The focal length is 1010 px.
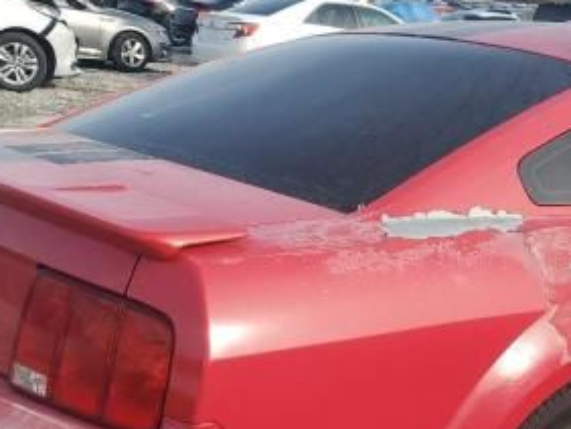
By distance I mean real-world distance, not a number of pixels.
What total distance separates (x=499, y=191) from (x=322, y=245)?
0.49m

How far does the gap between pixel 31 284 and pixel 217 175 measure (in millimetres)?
563

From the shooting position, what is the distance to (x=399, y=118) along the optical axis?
2508 millimetres

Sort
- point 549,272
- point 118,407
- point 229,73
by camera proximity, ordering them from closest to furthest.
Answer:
point 118,407
point 549,272
point 229,73

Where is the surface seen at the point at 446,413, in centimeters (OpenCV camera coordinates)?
(32, 40, 199)

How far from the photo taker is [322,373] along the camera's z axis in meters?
1.85

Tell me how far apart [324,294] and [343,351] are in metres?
0.11

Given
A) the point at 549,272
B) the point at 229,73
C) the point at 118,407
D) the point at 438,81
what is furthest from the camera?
the point at 229,73

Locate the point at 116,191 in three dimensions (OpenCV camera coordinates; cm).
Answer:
(-34, -4, 212)

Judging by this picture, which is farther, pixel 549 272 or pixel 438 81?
pixel 438 81

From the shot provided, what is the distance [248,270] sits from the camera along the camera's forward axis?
185 centimetres

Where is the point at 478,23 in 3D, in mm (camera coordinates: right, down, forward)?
(627, -619, 3296)

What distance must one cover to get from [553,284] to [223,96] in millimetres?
1181

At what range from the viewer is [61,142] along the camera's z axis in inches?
106

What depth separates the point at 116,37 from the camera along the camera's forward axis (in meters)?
16.3

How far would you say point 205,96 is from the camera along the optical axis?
117 inches

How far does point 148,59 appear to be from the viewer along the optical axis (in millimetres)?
16706

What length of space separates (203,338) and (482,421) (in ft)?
2.11

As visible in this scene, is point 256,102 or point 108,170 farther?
point 256,102

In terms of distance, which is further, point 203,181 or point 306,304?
point 203,181

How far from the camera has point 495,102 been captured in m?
2.50

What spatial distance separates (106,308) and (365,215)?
22.5 inches

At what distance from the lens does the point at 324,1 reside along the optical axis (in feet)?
52.0
